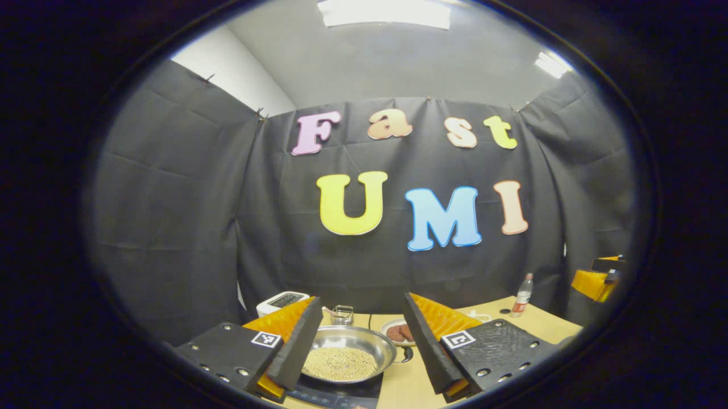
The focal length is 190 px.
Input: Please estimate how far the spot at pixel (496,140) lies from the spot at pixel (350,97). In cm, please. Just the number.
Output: 223.5
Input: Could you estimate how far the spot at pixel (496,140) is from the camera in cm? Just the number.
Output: 88.8
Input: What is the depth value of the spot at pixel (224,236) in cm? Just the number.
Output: 75.4
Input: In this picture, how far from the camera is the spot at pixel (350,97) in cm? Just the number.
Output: 227.7
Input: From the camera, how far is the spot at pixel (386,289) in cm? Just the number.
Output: 76.7
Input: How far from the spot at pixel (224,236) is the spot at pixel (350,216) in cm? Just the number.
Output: 69.6
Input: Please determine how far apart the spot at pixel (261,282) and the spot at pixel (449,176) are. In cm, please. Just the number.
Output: 118.4
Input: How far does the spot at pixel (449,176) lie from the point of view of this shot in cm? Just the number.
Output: 85.8
